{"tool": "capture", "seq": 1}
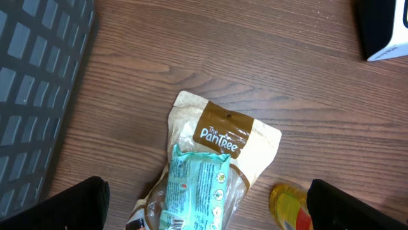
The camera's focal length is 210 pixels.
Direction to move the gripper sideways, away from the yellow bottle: left.
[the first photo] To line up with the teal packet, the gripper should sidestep left.
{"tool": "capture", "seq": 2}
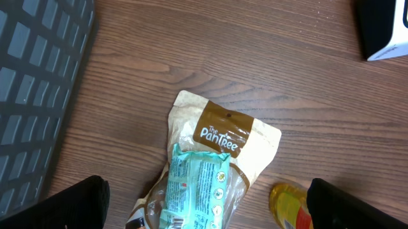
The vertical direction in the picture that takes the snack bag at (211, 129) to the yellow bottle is down.
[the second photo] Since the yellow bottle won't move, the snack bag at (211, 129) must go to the right in the image to meet it.
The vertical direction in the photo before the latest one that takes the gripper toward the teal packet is down.
